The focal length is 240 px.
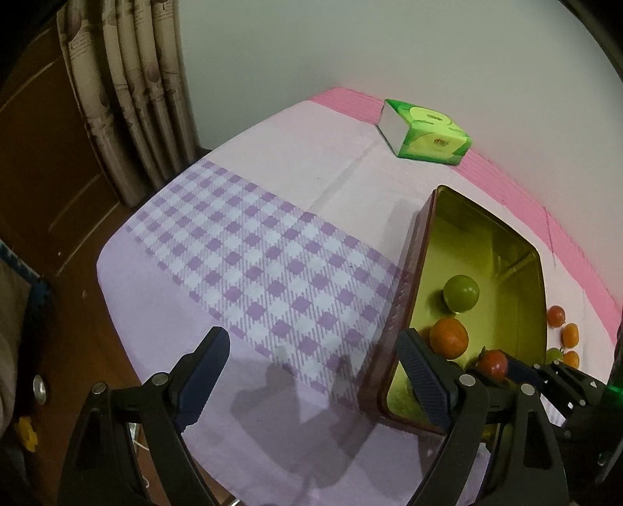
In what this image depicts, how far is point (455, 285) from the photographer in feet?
0.623

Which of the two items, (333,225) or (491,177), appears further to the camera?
(491,177)

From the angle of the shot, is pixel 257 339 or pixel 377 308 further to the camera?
pixel 377 308

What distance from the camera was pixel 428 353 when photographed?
84mm

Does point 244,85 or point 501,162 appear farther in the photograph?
point 244,85

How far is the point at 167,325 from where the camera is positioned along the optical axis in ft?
0.565

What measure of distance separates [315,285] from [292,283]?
20 mm

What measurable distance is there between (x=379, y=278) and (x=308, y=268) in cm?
6.6

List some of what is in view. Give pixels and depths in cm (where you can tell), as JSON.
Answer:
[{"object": "tray", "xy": [412, 265]}, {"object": "tomato", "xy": [492, 362], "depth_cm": 13.9}]

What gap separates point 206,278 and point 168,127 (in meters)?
0.913

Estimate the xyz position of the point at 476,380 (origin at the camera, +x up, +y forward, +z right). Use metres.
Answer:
(-0.043, 0.064, 0.060)

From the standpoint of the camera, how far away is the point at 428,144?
0.972ft

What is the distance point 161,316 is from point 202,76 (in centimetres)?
88.4

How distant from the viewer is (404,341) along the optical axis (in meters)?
0.102

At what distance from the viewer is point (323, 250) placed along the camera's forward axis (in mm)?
224

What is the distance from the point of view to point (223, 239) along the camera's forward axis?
219mm

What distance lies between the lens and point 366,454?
14.0 cm

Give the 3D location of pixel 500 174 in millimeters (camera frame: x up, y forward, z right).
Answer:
(190, 366, 402)
